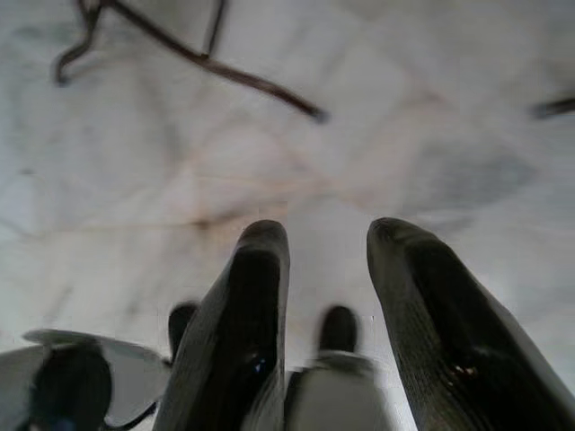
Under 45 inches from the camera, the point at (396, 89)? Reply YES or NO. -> YES
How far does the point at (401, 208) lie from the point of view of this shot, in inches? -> 25.7 inches
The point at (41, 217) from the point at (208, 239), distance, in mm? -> 429 millimeters
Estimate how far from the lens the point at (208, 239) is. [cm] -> 71.1 centimeters
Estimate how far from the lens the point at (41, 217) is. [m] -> 0.827 meters
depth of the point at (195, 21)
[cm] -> 83.9 centimeters
